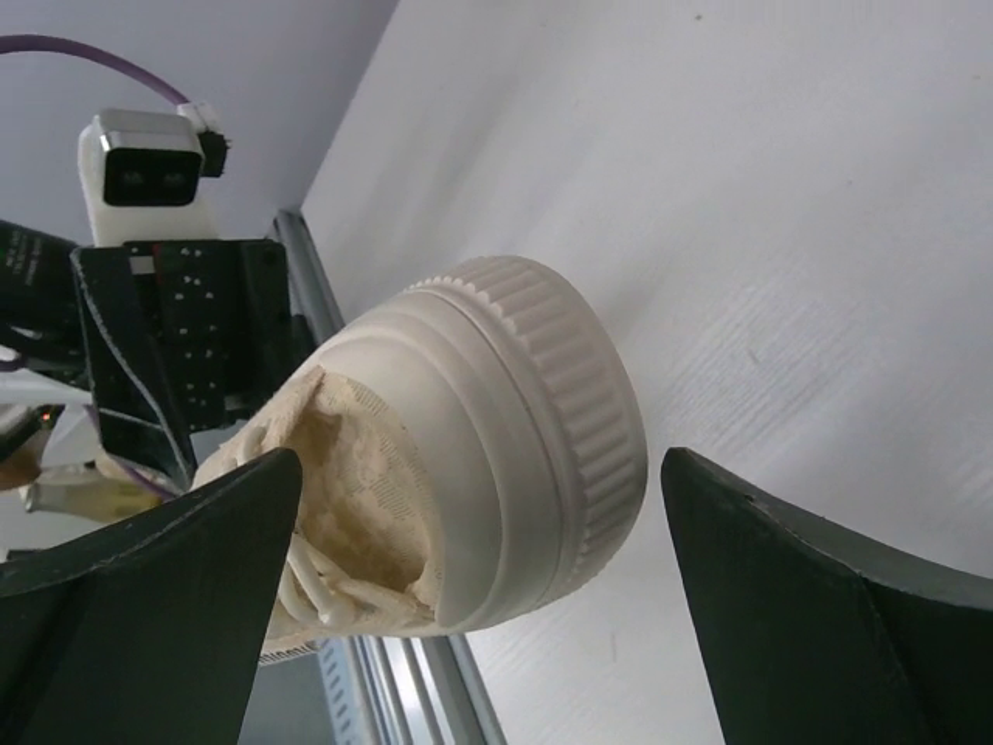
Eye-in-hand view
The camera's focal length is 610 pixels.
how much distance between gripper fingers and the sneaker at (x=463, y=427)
0.020 metres

